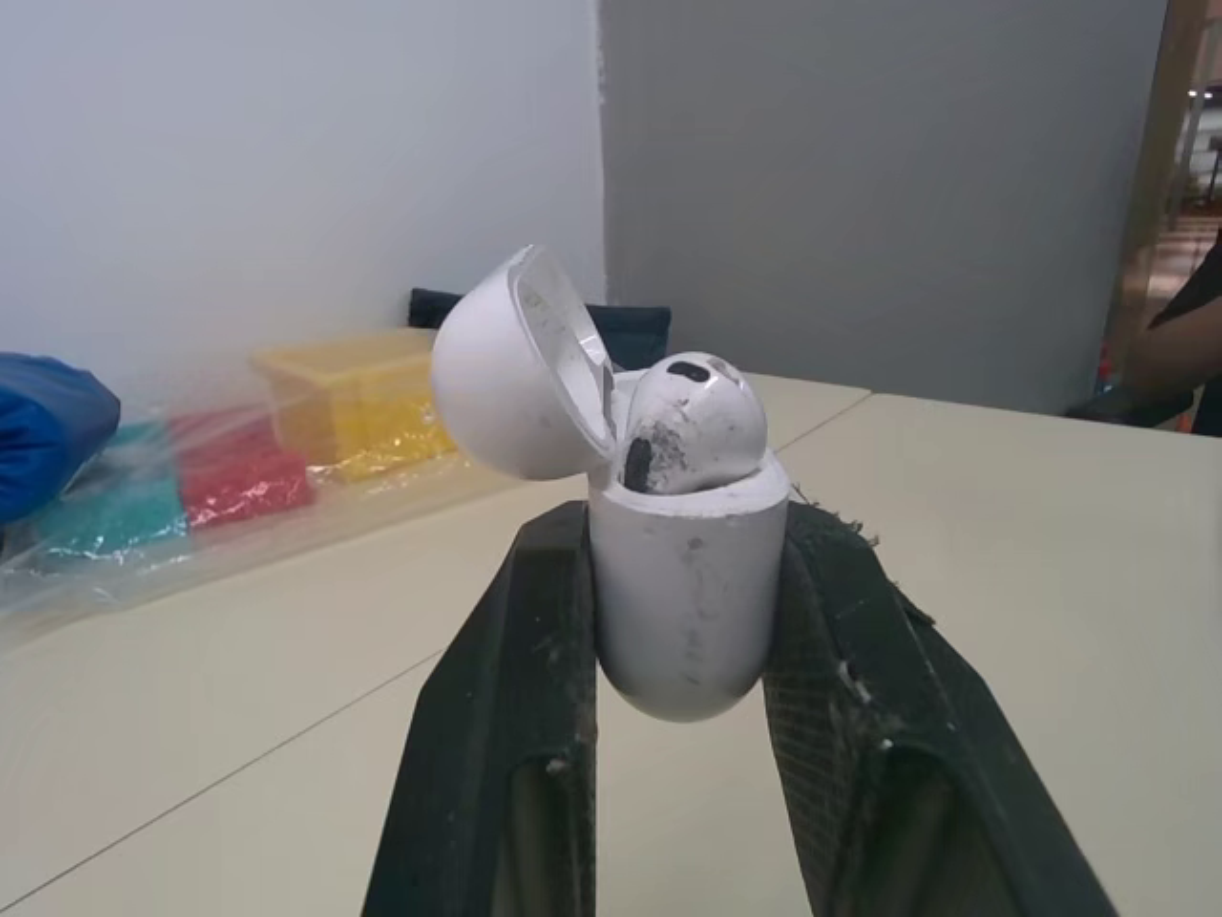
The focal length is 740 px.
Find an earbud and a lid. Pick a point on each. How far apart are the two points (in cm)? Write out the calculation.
Earbud: pixel (697, 425), depth: about 7.1 cm
Lid: pixel (524, 383), depth: about 6.8 cm
Difference in the image plane: about 1.7 cm
Depth difference = 7.1 - 6.8 = 0.3 cm
Straight-line distance = sqrt(difference in the image plane^2 + depth difference^2) = sqrt(1.7^2 + 0.3^2) = 1.7 cm
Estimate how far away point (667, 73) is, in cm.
86.3
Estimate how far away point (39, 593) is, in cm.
35.0
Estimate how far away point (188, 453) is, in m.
0.446
